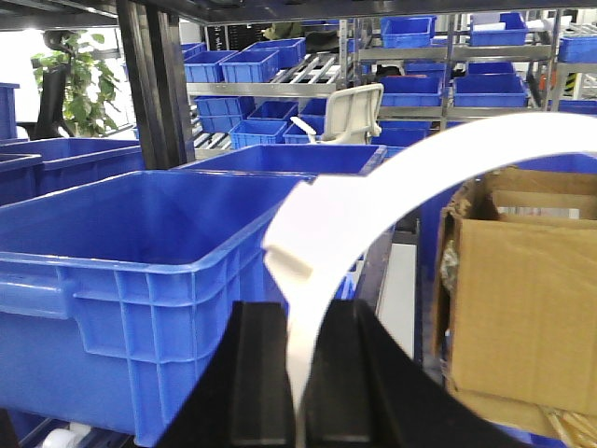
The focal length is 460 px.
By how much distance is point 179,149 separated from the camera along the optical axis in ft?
3.421

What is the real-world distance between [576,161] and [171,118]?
0.811 metres

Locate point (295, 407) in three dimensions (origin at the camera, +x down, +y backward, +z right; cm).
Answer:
(3.7, -8.8, 0.0)

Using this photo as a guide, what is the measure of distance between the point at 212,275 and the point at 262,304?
0.839 feet

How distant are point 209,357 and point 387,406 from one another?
33.0 centimetres

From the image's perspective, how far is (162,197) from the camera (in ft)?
2.589

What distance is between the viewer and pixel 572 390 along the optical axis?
38.7cm

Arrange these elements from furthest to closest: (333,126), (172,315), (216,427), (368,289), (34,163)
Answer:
(333,126) > (34,163) > (368,289) > (172,315) > (216,427)

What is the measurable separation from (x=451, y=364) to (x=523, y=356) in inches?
2.36

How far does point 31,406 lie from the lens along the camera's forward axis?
421 millimetres

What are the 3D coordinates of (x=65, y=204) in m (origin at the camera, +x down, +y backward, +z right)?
(-0.007, -0.618, -0.304)

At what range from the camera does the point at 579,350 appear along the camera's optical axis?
1.243 feet

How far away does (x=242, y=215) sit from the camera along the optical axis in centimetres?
75.8

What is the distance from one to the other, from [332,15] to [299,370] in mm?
1002

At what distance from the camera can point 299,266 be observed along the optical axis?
103 mm

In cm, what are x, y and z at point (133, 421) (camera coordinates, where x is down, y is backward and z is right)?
(17.8, -39.5, -13.7)

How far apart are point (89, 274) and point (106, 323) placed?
4.2cm

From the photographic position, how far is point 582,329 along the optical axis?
14.77 inches

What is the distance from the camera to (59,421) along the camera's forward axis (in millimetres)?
429

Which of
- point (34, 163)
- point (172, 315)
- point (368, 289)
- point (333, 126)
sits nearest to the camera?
point (172, 315)

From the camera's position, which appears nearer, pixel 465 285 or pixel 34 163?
pixel 465 285

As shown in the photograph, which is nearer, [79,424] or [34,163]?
[79,424]

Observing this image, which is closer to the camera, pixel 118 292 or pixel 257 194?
pixel 118 292
